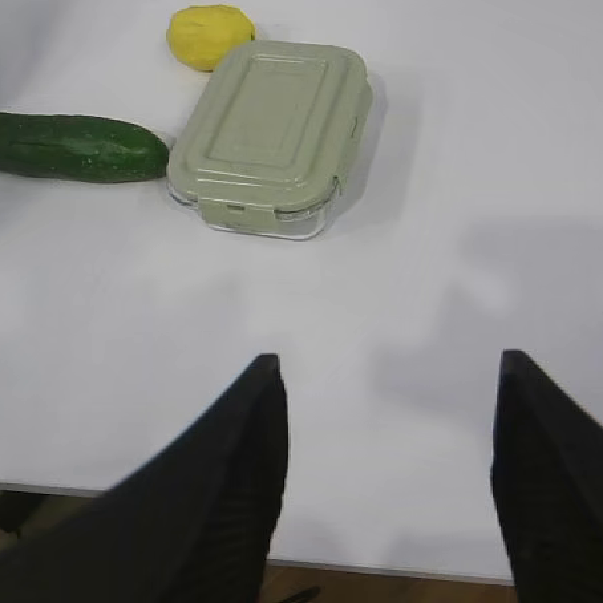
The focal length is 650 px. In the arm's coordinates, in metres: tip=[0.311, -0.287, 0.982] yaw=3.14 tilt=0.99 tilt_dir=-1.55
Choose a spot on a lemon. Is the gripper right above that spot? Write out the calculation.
Lemon: at (210, 36)
Spot straight below the gripper: (398, 566)
Offset right in the picture ≈ -0.132 m
Offset up in the picture ≈ 0.367 m
Picture right, in the arm's axes = (cos(yaw), sin(yaw)) = (cos(3.14), sin(3.14)) = (-1.000, 0.002)
Picture up, in the arm's axes = (-sin(yaw), cos(yaw)) = (-0.002, -1.000)
Move = offset right × picture right + offset up × picture up = -0.132 × (-1.000, 0.002) + 0.367 × (-0.002, -1.000) = (0.131, -0.367) m
New position = tip + move = (0.311, -0.287) + (0.131, -0.367) = (0.442, -0.654) m
Length of the move = √(0.131² + (-0.367)²) = 0.390 m
Lined up (within 0.02 m)? 0.390 ≥ 0.02, so no
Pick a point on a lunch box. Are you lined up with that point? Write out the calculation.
Lunch box: at (270, 138)
Spot straight below the gripper: (398, 566)
Offset right in the picture ≈ -0.071 m
Offset up in the picture ≈ 0.236 m
Picture right, in the arm's axes = (cos(yaw), sin(yaw)) = (cos(3.14), sin(3.14)) = (-1.000, 0.002)
Picture up, in the arm's axes = (-sin(yaw), cos(yaw)) = (-0.002, -1.000)
Move = offset right × picture right + offset up × picture up = -0.071 × (-1.000, 0.002) + 0.236 × (-0.002, -1.000) = (0.071, -0.236) m
New position = tip + move = (0.311, -0.287) + (0.071, -0.236) = (0.382, -0.523) m
Length of the move = √(0.071² + (-0.236)²) = 0.246 m
Lined up (within 0.02 m)? 0.246 ≥ 0.02, so no
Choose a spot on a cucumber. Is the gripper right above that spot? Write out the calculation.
Cucumber: at (64, 146)
Spot straight below the gripper: (398, 566)
Offset right in the picture ≈ -0.213 m
Offset up in the picture ≈ 0.256 m
Picture right, in the arm's axes = (cos(yaw), sin(yaw)) = (cos(3.14), sin(3.14)) = (-1.000, 0.002)
Picture up, in the arm's axes = (-sin(yaw), cos(yaw)) = (-0.002, -1.000)
Move = offset right × picture right + offset up × picture up = -0.213 × (-1.000, 0.002) + 0.256 × (-0.002, -1.000) = (0.212, -0.256) m
New position = tip + move = (0.311, -0.287) + (0.212, -0.256) = (0.523, -0.543) m
Length of the move = √(0.212² + (-0.256)²) = 0.332 m
Lined up (within 0.02 m)? 0.332 ≥ 0.02, so no
